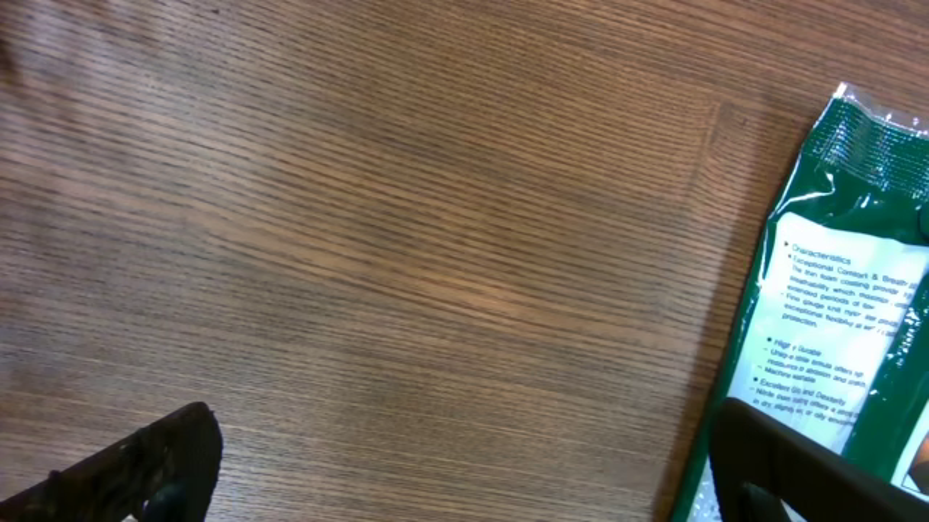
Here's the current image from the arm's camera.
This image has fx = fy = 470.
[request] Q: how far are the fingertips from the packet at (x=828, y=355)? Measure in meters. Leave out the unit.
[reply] 0.159
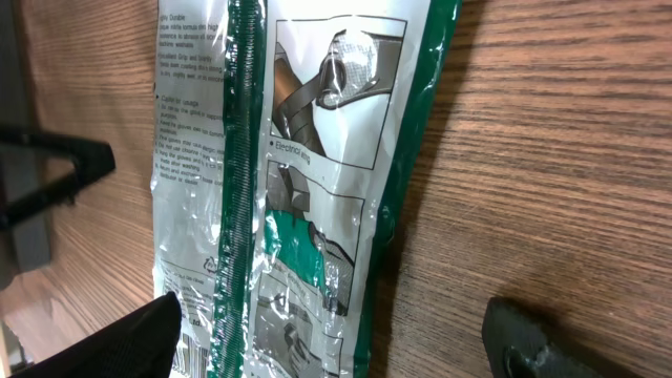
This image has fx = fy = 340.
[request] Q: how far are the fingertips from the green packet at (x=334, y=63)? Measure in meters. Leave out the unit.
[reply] 0.068
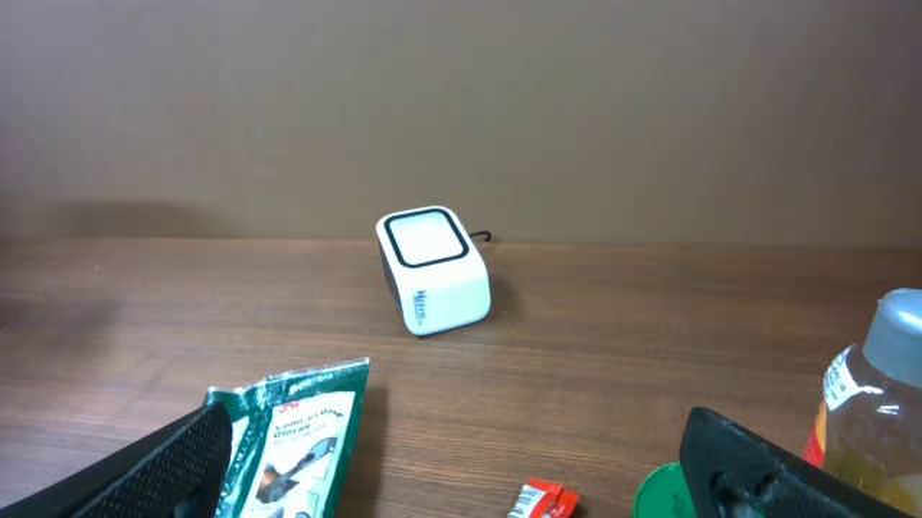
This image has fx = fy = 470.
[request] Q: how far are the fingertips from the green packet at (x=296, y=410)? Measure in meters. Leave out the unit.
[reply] 0.278
